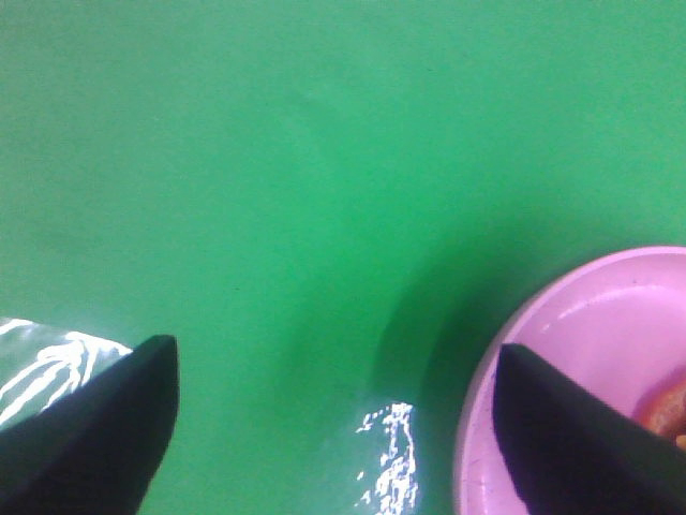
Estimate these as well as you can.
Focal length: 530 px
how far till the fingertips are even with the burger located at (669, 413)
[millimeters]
~104 mm.
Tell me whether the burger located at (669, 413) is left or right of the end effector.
Right.
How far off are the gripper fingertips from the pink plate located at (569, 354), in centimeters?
~17.0 cm.
